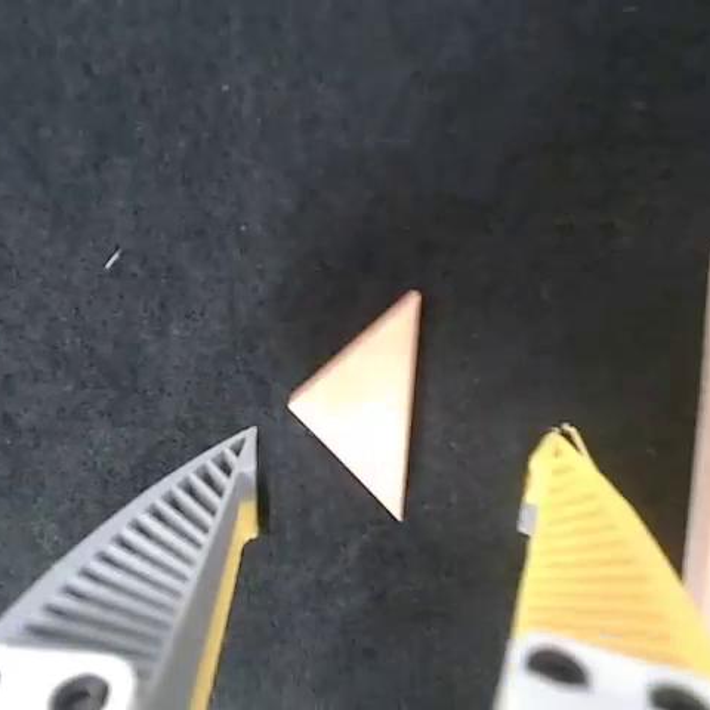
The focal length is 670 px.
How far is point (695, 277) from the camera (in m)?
0.133
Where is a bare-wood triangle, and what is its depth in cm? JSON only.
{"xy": [367, 401], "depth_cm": 13.8}
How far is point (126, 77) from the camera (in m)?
0.124
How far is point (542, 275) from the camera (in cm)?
13.3
